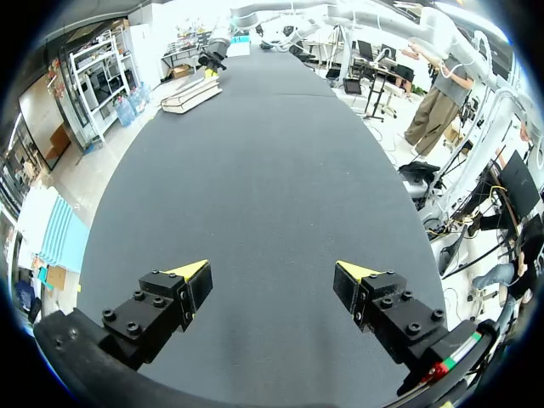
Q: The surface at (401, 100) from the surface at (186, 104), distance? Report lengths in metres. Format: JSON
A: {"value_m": 4.233}
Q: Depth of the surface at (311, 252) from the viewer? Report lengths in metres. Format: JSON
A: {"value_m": 0.238}
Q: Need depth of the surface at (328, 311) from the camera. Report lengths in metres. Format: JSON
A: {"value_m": 0.190}
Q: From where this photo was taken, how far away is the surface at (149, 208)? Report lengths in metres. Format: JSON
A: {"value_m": 0.280}
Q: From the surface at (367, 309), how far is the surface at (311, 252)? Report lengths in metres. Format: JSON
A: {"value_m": 0.177}
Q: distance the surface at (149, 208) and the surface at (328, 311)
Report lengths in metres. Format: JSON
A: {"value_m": 0.338}
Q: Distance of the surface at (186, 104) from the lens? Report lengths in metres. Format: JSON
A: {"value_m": 0.483}
